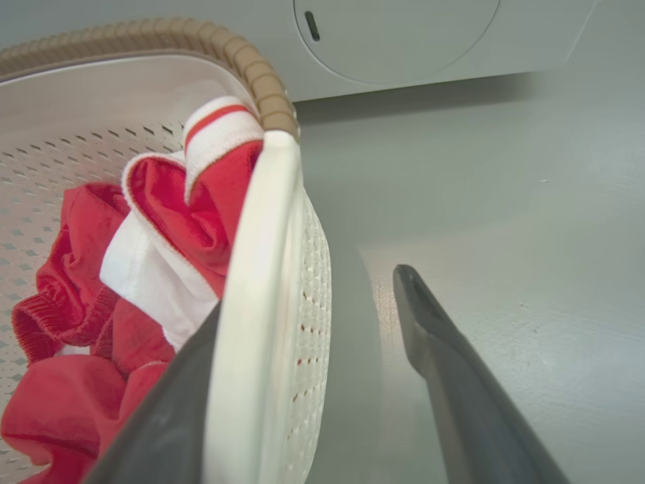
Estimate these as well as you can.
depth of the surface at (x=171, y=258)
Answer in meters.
0.156
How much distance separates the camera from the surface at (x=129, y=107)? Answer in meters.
0.202
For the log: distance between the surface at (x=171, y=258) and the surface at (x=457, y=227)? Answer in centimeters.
18.3
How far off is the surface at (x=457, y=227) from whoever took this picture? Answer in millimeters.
232
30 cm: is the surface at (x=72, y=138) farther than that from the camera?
no
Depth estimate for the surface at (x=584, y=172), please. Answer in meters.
0.221
